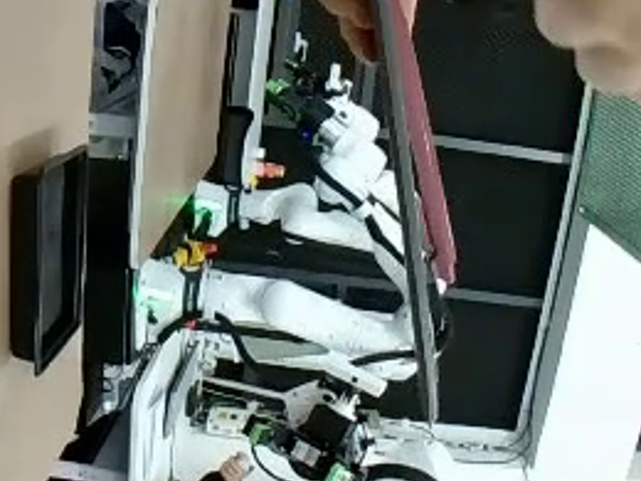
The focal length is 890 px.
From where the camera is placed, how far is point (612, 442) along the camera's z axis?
5021 millimetres

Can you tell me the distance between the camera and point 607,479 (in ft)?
16.75

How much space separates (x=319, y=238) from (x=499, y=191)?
237.9 centimetres

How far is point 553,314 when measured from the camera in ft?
16.51

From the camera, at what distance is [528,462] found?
203.64 inches

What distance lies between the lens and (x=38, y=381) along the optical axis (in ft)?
2.74

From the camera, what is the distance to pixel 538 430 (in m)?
5.05

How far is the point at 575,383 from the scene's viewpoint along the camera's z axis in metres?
4.90

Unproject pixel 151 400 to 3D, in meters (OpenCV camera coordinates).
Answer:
(-0.417, 0.393, 2.150)

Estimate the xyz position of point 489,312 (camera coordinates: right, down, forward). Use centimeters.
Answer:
(98.9, 41.5, 515.5)

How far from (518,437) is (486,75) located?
2235 millimetres

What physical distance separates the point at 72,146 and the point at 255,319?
4.183ft

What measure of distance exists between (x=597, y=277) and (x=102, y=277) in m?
3.44

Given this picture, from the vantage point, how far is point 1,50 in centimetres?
64.3

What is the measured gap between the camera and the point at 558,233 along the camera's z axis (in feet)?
16.34

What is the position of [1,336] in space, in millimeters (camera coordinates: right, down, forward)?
(-272, 80, 725)
